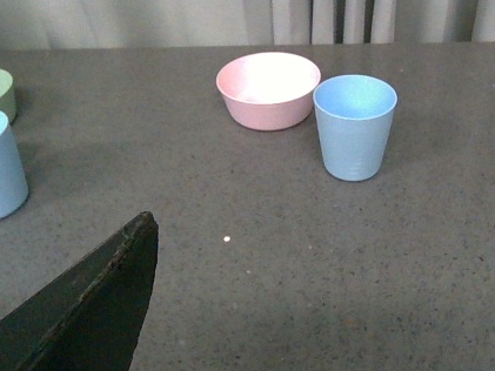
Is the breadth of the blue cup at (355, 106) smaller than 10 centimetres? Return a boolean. true
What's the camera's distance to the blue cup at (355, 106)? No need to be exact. 47 centimetres
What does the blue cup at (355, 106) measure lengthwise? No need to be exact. 10 centimetres
